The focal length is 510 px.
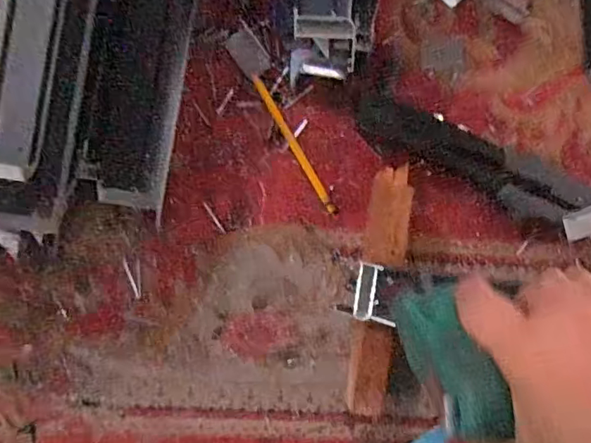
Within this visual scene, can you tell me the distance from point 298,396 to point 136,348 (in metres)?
0.159

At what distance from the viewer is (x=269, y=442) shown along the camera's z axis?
496 millimetres

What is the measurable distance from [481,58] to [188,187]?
0.308 metres

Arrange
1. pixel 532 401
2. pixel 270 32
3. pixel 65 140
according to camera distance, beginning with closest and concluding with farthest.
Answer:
pixel 532 401, pixel 65 140, pixel 270 32

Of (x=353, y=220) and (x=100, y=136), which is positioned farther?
(x=353, y=220)

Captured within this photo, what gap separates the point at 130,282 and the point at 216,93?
0.192 metres

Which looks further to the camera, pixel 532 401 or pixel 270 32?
pixel 270 32

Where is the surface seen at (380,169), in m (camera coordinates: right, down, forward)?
(0.081, -0.049, 0.481)

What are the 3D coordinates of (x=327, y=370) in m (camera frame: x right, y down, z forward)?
(0.032, 0.144, 0.495)

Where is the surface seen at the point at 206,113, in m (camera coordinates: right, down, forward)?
(-0.082, -0.100, 0.480)

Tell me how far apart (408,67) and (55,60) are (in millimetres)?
304

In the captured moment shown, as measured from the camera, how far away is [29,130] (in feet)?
1.293

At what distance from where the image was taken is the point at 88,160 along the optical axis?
1.446 ft

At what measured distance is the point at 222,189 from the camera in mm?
487

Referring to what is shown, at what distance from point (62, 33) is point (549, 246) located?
46.7cm

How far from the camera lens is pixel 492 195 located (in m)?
0.486

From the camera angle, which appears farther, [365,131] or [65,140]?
[365,131]

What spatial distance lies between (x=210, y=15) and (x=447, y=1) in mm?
222

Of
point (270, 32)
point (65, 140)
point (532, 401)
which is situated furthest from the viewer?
point (270, 32)

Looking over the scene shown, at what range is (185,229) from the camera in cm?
48.2

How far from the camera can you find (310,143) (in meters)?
0.486

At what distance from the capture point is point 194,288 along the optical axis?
487 mm

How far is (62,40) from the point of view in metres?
0.405
